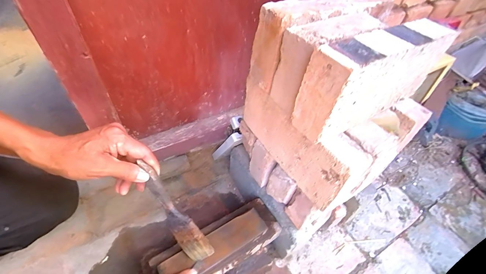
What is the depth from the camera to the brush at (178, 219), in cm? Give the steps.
Opposite edges: (136, 161), (207, 257)
True size across the view ≈ 18.9 cm
Size in pixels = √((207 − 136)² + (257 − 161)²) = 119 px
Focal length ≈ 240 px
Distance = focal length × true size ÷ size in pixels = 240 × 18.9 ÷ 119 = 38.1 cm
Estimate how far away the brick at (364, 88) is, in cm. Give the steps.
Opposite edges: (292, 112), (459, 32)
True size across the view ≈ 24.8 cm
Size in pixels = √((459 − 292)² + (112 − 32)²) = 185 px
Distance = focal length × true size ÷ size in pixels = 240 × 24.8 ÷ 185 = 32.2 cm
